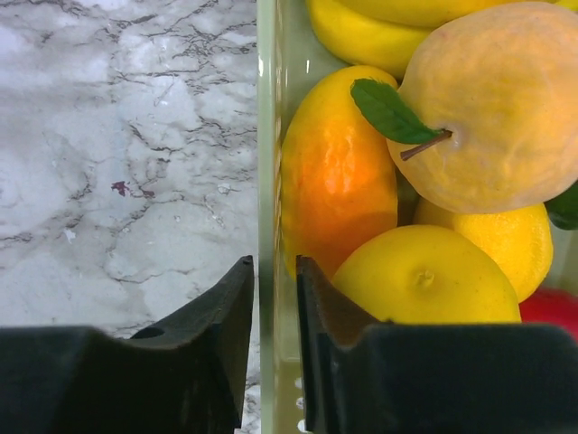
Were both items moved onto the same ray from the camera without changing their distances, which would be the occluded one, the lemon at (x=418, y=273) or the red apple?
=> the red apple
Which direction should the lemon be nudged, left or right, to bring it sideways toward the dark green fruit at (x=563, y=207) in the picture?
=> right
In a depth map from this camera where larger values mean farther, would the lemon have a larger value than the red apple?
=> no
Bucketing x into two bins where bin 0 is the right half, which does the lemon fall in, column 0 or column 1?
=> column 0
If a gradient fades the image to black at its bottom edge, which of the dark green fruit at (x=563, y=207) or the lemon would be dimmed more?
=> the lemon
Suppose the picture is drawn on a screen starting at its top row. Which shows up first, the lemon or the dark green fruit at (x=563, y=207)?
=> the dark green fruit
